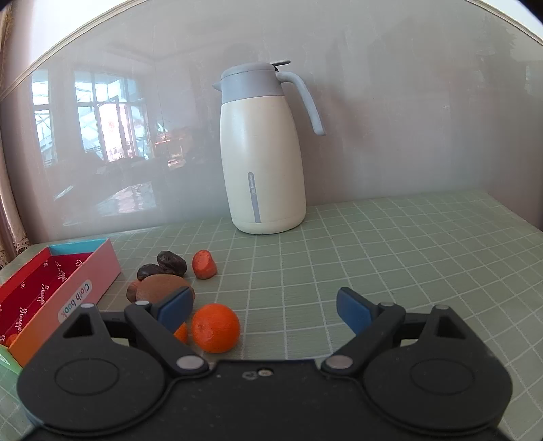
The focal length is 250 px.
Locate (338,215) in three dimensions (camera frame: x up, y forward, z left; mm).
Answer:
(25, 417, -122)

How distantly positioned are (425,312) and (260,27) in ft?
1.695

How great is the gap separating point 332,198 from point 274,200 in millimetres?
181

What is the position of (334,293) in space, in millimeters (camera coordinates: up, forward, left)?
(-64, 245, -69)

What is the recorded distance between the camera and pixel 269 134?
336 mm

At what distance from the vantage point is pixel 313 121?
0.340m

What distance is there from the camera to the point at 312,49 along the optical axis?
380mm

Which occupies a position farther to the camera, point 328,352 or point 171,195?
point 171,195

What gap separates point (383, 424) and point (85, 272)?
32.8 centimetres

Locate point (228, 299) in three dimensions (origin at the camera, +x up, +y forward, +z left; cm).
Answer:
(-7.3, 26.0, 4.0)

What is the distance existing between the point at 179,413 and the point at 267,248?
1.031 feet

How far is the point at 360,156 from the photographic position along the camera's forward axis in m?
0.461

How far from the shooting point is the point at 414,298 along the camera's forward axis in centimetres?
21.2

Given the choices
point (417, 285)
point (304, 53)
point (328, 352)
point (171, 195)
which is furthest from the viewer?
point (171, 195)

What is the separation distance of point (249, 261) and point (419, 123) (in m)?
0.438

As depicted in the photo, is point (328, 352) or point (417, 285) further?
point (417, 285)

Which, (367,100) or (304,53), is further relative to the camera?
(367,100)

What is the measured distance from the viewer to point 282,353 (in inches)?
7.36

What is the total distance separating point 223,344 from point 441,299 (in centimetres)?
20.9

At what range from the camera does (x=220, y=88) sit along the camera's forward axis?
0.350m

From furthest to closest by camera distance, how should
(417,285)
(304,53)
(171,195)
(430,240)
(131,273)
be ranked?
(171,195) > (304,53) > (131,273) > (430,240) > (417,285)

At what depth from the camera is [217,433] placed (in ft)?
0.115

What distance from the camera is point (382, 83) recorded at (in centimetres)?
39.7
